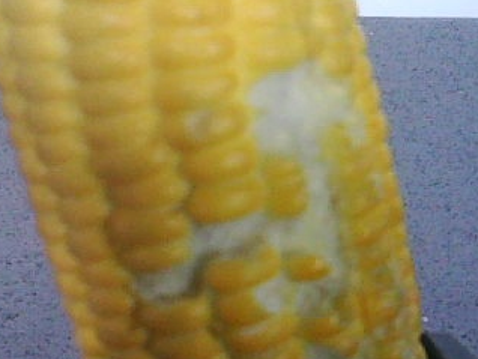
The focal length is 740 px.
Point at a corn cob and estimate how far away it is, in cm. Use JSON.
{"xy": [182, 72], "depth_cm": 7.5}
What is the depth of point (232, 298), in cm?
8.2
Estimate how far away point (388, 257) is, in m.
0.090
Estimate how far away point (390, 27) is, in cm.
57.9
